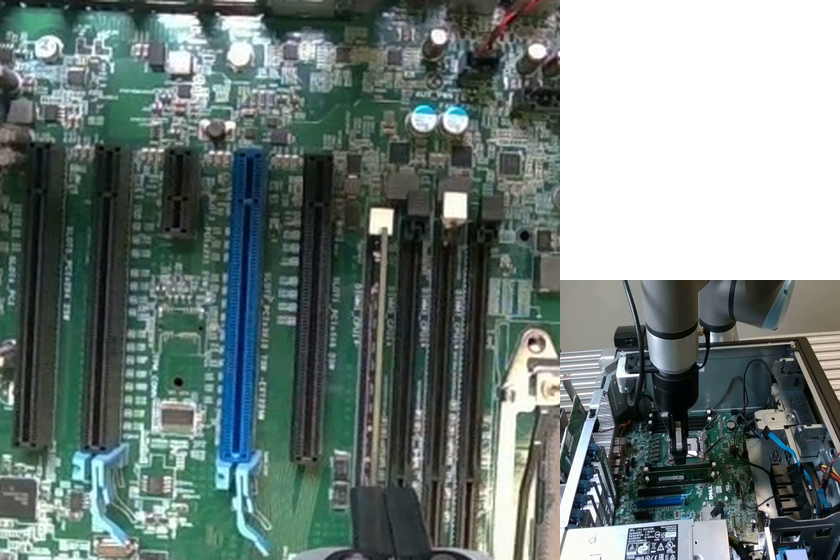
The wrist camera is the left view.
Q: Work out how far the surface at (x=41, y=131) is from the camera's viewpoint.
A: 214 mm
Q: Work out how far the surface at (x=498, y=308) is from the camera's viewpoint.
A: 206 mm
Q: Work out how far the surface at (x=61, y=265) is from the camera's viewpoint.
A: 214 mm
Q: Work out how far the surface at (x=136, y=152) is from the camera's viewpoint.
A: 213 mm
